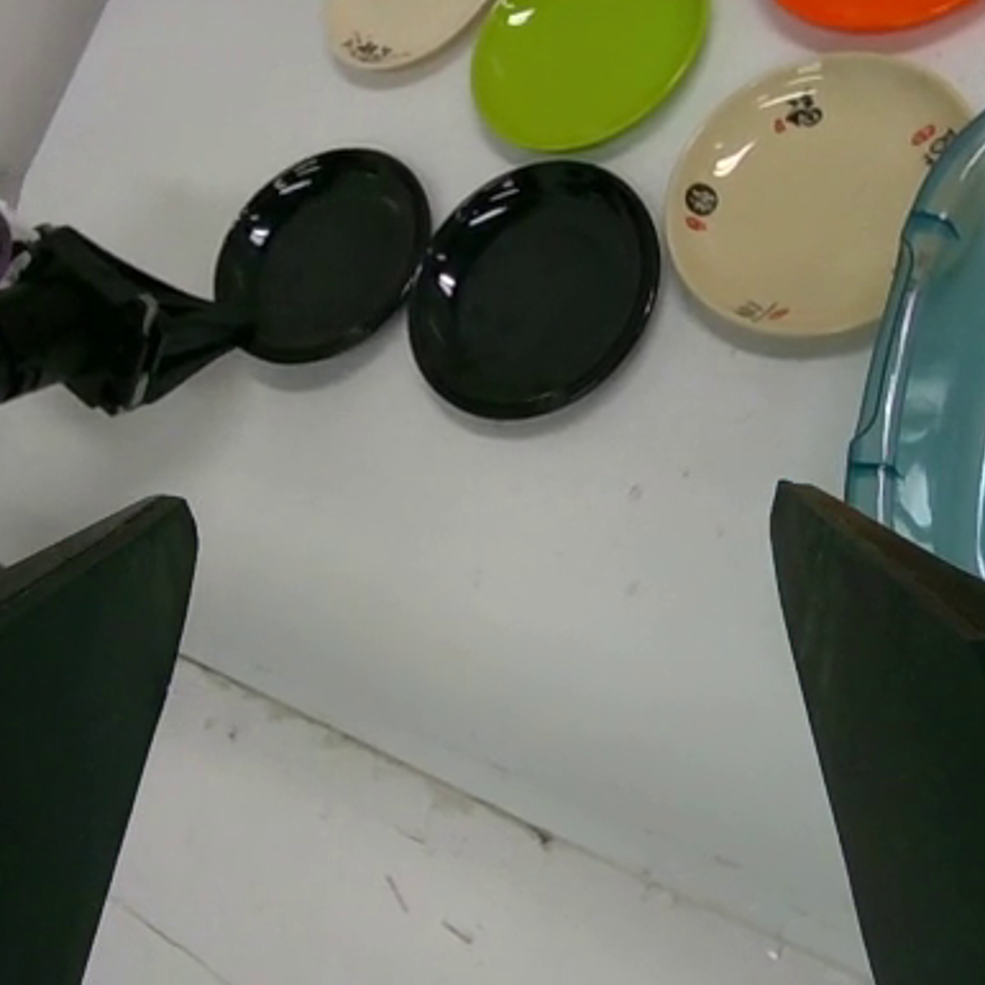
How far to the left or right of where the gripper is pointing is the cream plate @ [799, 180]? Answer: 5.8 inches to the right
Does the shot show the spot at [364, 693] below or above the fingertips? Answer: below
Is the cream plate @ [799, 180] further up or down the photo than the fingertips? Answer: up
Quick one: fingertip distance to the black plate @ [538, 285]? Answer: 16.1 inches
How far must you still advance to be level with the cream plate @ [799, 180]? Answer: 12.5 inches
